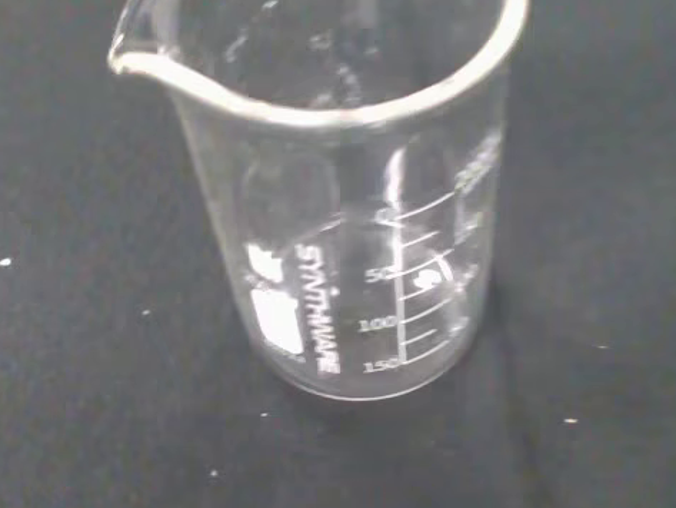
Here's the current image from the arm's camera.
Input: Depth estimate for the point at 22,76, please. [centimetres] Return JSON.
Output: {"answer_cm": 29.8}
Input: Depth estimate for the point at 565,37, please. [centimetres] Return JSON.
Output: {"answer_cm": 29.1}
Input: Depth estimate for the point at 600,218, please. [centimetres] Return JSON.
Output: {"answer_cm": 24.4}
